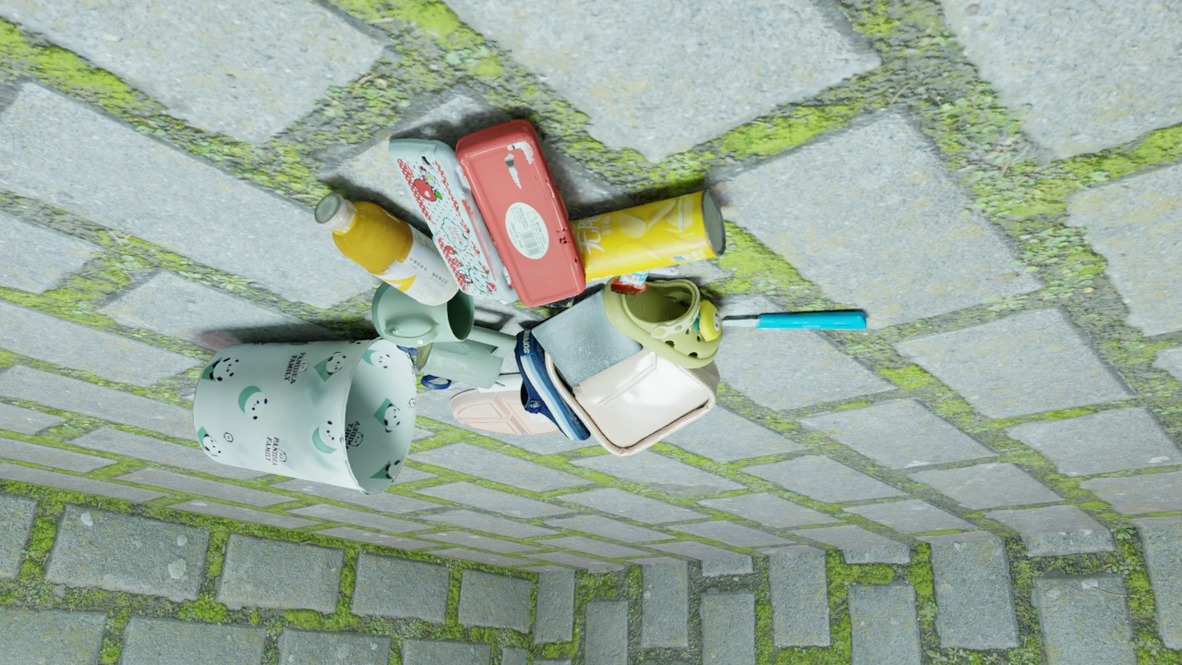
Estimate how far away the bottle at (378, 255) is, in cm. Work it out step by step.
Edge pixels: (320, 201), (457, 292)
Real size parallel to the image plane ~ 18.0 cm
Size in the image = sqrt((457 - 320)**2 + (292 - 201)**2) = 164 px
Focal length ~ 850 px
Distance = focal length * real size / size in the image = 850 * 18.0 / 164 = 93.3 cm
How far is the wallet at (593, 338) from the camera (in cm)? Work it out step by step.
Edge pixels: (567, 383), (639, 343)
Real size parallel to the image plane ~ 10.6 cm
Size in the image = sqrt((639 - 567)**2 + (383 - 343)**2) = 82 px
Distance = focal length * real size / size in the image = 850 * 10.6 / 82 = 109.9 cm
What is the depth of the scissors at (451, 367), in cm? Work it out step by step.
Edge pixels: (398, 346), (500, 372)
Real size parallel to the image plane ~ 15.3 cm
Size in the image = sqrt((500 - 398)**2 + (372 - 346)**2) = 105 px
Distance = focal length * real size / size in the image = 850 * 15.3 / 105 = 123.9 cm
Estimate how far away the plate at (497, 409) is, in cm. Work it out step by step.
Edge pixels: (454, 416), (546, 418)
Real size parallel to the image plane ~ 16.8 cm
Size in the image = sqrt((546 - 454)**2 + (418 - 416)**2) = 92 px
Distance = focal length * real size / size in the image = 850 * 16.8 / 92 = 155.2 cm
